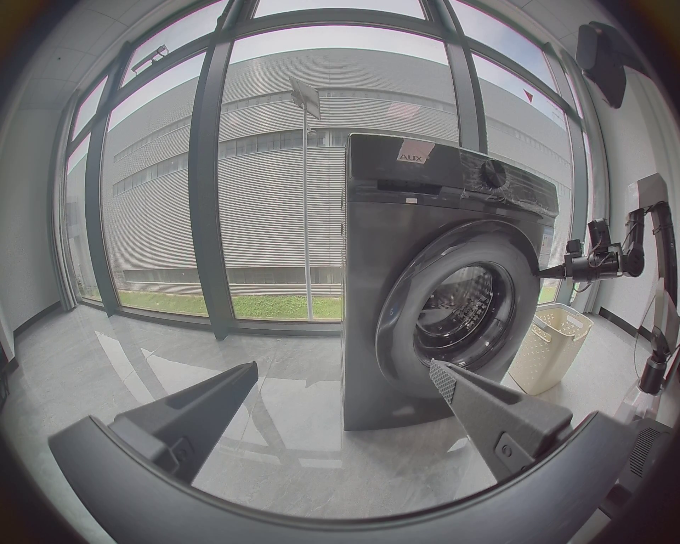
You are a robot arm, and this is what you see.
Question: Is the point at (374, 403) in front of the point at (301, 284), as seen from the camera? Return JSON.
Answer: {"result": true}

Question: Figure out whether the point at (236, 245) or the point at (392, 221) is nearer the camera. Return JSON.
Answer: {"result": "point at (392, 221)"}

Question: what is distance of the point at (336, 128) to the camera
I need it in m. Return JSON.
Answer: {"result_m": 0.803}

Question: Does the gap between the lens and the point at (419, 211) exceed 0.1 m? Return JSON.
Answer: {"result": true}

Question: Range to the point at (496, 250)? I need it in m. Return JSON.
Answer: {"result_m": 0.330}

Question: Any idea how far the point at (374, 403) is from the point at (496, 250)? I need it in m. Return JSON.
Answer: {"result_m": 0.509}

